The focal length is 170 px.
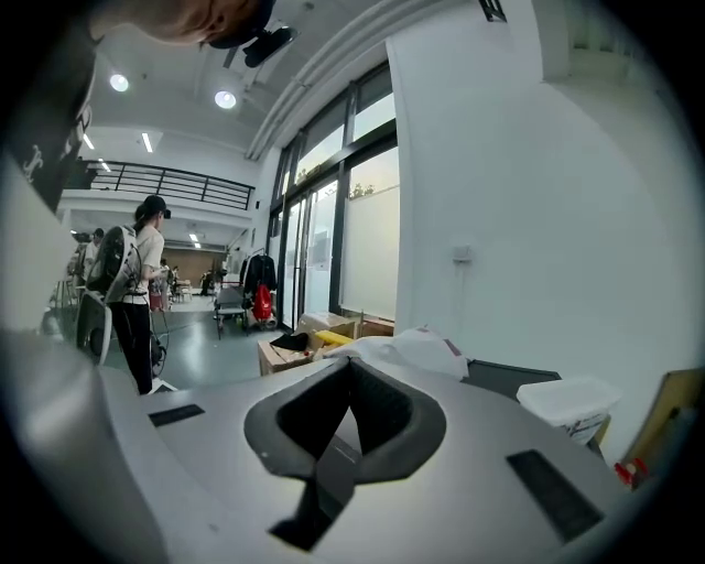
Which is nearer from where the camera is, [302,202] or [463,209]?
[463,209]

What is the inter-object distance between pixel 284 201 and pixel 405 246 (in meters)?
2.945

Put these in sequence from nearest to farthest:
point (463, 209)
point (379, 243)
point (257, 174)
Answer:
point (463, 209)
point (379, 243)
point (257, 174)

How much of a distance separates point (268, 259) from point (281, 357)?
2314 mm

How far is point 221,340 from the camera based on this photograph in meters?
2.118

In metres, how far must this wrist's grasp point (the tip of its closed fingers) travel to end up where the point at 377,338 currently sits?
0.309

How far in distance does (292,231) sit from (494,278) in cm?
293.3

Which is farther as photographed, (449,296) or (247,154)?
(247,154)

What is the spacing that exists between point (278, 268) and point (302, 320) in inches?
75.48

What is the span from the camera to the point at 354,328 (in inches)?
54.33

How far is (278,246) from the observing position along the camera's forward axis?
3.274m

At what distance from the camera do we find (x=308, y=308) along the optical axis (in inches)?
92.57

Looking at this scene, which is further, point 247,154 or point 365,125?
point 247,154

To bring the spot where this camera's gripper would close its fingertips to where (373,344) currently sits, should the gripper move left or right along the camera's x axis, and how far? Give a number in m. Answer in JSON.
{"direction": "right", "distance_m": 0.058}

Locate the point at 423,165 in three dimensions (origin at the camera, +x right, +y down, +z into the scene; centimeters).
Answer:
(46.7, -72.4, 92.2)

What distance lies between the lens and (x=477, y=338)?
0.711 meters

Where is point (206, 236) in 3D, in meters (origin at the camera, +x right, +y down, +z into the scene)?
(-5.501, -1.516, 5.012)

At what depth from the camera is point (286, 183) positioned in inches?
126.79

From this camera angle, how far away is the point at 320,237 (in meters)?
2.208

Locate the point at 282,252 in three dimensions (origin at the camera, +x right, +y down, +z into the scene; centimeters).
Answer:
(-132.9, -45.1, 302.4)

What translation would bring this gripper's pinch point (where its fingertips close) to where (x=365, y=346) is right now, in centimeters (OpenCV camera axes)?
(3.7, 11.0, 26.3)

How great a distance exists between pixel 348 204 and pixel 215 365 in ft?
8.182

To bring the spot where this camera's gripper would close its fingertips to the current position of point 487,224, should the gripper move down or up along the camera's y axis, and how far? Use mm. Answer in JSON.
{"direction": "up", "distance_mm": 320}

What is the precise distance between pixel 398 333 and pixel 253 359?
181.4 centimetres

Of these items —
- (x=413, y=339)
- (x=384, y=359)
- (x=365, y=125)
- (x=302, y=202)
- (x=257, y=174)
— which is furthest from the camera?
(x=257, y=174)

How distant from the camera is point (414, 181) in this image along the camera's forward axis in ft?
3.185

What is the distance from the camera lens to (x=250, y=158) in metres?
4.077
